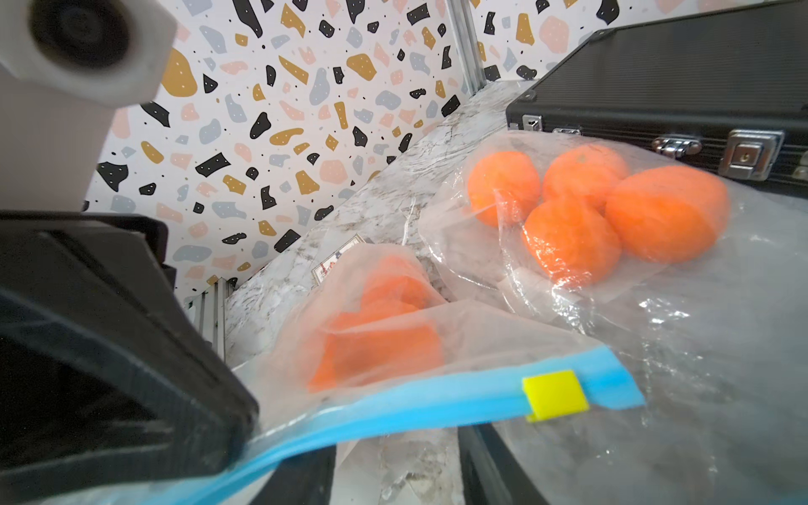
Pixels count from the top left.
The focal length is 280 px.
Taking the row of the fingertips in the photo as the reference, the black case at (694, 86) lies above it.
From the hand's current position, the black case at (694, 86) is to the right.
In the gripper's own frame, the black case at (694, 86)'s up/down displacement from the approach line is 9.8 cm up.
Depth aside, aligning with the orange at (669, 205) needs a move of 18.5 cm to the right and 2.7 cm up.
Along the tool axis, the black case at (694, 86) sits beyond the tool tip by 23.5 cm.
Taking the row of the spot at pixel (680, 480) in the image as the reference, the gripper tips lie above it.
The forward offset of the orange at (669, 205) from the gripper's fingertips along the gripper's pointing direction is 12.6 cm.
